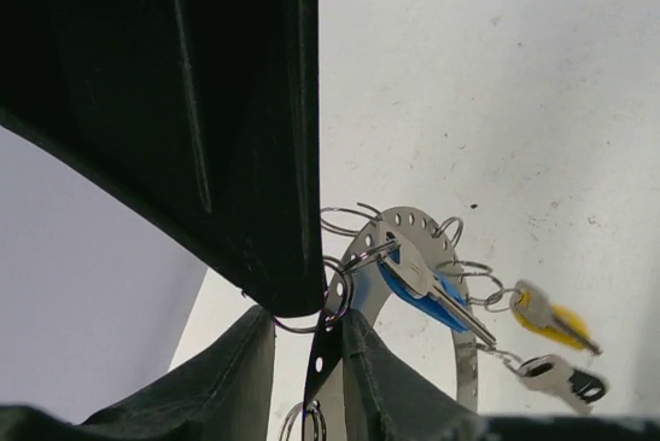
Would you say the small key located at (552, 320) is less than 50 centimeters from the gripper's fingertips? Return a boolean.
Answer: true
